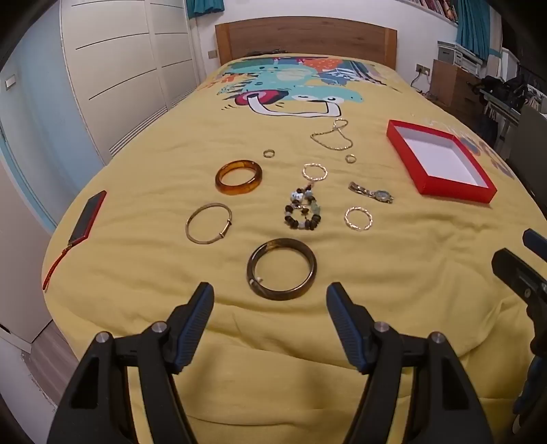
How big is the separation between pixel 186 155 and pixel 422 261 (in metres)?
0.462

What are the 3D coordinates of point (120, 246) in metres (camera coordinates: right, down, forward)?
(-0.236, 0.025, 0.267)

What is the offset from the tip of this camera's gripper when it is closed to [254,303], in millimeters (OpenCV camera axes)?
(-16, 39, 72)

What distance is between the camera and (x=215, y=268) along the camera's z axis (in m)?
0.233

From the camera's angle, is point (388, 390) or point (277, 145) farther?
point (277, 145)

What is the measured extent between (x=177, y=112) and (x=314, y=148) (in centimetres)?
62.4

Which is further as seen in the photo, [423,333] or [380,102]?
[380,102]

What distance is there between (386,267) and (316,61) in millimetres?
1496

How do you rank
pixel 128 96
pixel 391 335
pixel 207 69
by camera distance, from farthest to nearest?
1. pixel 207 69
2. pixel 128 96
3. pixel 391 335

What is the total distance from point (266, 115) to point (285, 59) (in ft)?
3.651

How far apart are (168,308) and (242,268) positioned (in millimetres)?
98

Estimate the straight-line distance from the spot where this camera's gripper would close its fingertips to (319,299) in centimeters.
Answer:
9.1

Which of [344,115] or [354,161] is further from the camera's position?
[344,115]

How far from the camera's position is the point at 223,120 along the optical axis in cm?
50.5

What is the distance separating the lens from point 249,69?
1.081 metres

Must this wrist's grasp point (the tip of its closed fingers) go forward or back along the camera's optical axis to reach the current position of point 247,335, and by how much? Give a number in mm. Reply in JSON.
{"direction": "forward", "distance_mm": 49}

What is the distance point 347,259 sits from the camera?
0.224m

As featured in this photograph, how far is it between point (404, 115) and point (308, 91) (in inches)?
14.03

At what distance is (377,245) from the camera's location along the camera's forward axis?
22.9cm

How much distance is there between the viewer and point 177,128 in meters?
0.538

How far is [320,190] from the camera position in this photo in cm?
29.7

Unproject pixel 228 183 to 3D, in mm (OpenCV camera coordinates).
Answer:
(-67, -75, 323)

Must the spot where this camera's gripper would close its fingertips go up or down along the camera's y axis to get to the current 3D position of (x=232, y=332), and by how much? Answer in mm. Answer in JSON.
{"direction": "down", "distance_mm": 64}

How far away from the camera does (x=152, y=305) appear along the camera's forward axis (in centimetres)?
20.3

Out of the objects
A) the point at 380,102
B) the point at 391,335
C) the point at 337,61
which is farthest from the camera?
the point at 337,61

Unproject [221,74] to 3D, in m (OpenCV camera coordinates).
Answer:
(-0.330, -1.050, 1.100)

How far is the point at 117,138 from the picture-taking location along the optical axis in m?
0.786
